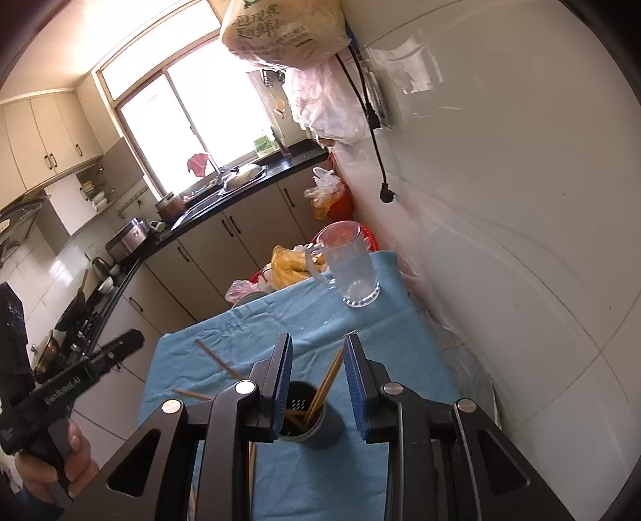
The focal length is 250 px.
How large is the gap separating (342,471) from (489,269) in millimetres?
363

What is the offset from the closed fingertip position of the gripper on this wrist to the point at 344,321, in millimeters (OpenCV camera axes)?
(55, 49, 338)

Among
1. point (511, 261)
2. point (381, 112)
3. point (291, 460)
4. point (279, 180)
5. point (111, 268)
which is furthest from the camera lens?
point (111, 268)

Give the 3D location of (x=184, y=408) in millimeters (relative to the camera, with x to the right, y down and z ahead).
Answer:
(-43, 44, 65)

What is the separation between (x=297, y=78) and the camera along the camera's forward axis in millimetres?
437

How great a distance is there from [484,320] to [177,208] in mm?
1968

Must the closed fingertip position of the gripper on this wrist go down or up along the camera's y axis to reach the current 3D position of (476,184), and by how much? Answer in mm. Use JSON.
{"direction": "up", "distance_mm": 157}

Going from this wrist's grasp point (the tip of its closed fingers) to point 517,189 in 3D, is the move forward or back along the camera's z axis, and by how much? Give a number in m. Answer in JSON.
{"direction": "forward", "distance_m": 0.054}

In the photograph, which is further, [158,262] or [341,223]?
[158,262]

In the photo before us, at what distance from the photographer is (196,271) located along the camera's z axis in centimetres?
156.6

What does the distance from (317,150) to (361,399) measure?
5.040 ft

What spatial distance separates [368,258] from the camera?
43.7 centimetres

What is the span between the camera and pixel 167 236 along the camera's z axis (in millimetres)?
1404

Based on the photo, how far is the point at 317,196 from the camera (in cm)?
118.8

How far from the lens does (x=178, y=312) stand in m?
1.668

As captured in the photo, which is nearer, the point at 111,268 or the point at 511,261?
the point at 511,261

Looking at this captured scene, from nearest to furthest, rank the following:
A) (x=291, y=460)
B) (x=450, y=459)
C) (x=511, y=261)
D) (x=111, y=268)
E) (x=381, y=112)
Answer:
(x=450, y=459)
(x=511, y=261)
(x=291, y=460)
(x=381, y=112)
(x=111, y=268)

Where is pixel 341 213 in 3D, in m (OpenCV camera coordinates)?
(0.133, -0.331, 1.259)

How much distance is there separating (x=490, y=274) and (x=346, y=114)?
452 millimetres

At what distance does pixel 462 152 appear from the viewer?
0.819 feet

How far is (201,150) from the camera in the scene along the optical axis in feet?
5.348

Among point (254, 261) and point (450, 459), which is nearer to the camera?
point (450, 459)

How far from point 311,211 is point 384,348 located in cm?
119.7

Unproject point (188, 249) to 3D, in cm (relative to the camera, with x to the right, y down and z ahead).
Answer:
(-84.2, -17.9, 146.3)

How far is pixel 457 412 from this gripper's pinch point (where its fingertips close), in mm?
82

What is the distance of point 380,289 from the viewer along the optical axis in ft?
1.609

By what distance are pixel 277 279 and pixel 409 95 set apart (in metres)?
0.738
